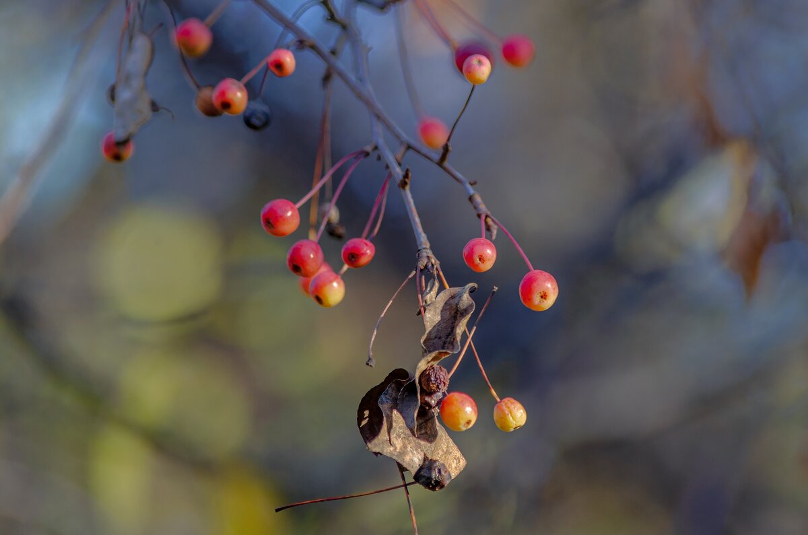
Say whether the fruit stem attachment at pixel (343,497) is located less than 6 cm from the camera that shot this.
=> no
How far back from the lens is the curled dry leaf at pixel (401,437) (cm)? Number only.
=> 15.9
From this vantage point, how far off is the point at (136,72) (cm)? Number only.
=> 22.2
